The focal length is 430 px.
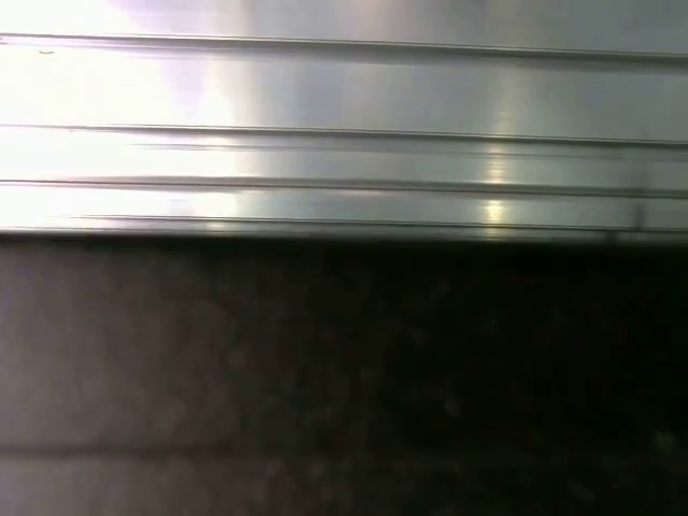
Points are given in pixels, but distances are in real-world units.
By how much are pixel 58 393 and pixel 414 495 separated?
0.148 m

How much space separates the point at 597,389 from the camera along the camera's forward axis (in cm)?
17.8

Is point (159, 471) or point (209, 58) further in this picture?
point (209, 58)

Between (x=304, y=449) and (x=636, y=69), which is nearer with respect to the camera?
(x=304, y=449)

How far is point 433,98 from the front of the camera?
0.192m

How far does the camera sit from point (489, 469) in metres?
0.173

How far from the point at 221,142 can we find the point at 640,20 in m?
0.197

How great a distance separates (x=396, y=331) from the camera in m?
0.174

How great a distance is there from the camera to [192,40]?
188 mm

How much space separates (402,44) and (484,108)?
4.7cm

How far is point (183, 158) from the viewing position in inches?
7.50

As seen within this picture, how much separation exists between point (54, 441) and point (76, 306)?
5.4 centimetres

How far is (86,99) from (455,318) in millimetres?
189

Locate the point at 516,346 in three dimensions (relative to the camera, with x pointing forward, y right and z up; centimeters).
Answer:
(17.6, 7.2, -3.4)

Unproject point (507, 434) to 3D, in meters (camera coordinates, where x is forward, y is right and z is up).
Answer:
(0.175, 0.068, -0.071)

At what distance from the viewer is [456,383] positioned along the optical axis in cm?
17.4

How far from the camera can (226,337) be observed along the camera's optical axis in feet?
0.560

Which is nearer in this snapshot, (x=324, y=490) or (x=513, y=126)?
(x=324, y=490)

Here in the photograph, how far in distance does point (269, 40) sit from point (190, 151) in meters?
0.061

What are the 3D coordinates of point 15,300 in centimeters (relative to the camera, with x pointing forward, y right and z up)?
(16.8, -13.1, -1.5)

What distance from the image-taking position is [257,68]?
19.0 cm
